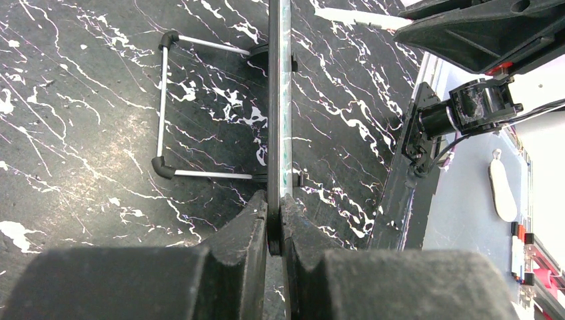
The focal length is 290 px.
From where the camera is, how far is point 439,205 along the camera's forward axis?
1.797ft

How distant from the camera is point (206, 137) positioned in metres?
0.311

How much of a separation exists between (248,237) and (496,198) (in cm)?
81.9

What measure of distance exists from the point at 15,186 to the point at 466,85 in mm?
589

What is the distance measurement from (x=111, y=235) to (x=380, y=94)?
0.460m

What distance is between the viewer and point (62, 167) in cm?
23.6

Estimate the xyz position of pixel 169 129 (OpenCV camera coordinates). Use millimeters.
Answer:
(-109, -34, 291)

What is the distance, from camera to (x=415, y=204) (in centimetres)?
50.2

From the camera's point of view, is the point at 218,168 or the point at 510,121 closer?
the point at 218,168

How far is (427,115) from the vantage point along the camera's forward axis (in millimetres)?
539

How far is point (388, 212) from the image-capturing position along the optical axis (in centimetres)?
45.7

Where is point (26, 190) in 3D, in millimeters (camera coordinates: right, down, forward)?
(-194, 21, 220)

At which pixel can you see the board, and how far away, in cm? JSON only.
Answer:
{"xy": [280, 101], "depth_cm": 13.5}

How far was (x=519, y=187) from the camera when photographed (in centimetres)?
80.7

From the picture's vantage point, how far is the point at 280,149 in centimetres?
13.1

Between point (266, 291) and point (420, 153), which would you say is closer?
point (266, 291)

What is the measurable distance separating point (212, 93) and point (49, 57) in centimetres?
14.9
